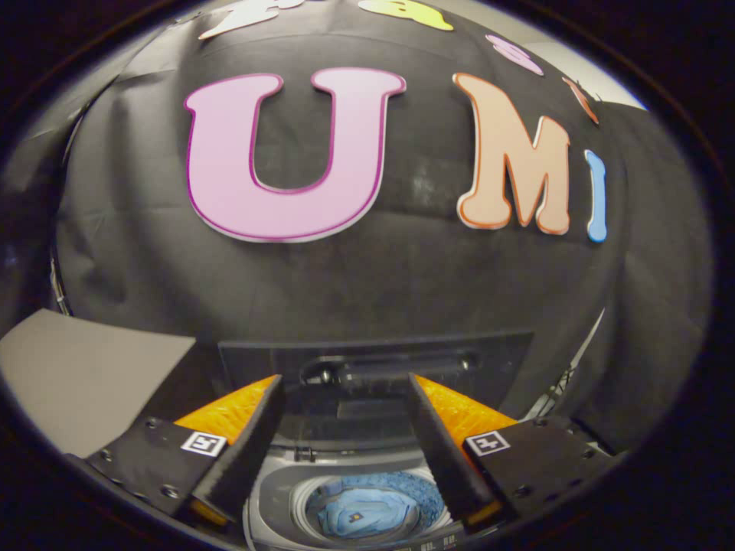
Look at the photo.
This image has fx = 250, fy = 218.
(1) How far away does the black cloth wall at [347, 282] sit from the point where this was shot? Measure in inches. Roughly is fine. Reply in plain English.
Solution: Looks like 14 in.
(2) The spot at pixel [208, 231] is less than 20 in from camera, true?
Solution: Yes.
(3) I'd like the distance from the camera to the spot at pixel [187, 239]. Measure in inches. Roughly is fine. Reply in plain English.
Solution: It's 12 in away.
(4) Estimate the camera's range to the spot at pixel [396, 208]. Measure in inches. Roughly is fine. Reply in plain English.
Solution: The depth is 13 in.
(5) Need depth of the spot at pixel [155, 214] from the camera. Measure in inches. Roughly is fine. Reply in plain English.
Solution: The spot at pixel [155, 214] sits about 11 in away.
